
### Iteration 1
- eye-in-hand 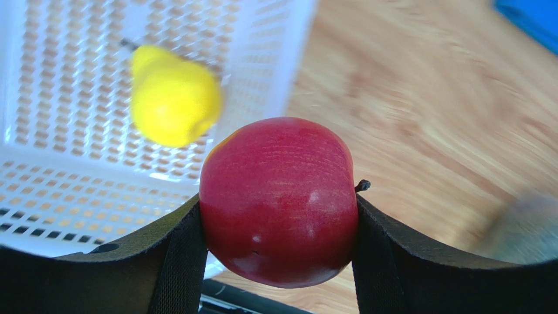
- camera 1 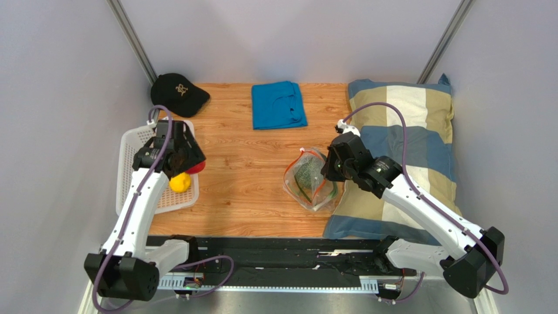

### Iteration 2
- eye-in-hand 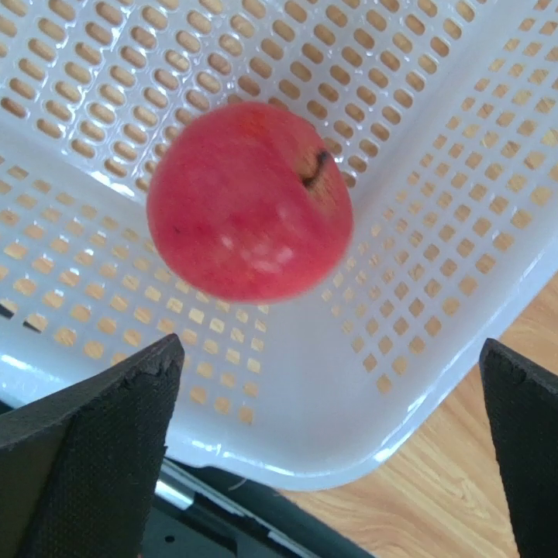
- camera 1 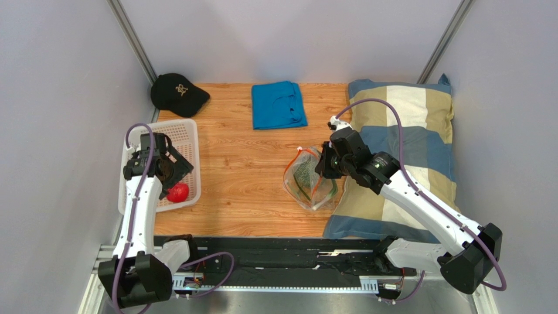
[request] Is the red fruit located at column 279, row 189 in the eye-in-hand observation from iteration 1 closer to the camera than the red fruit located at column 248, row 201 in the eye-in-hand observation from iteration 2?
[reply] Yes
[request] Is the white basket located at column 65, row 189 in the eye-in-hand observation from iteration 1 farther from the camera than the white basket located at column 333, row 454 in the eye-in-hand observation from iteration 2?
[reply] Yes
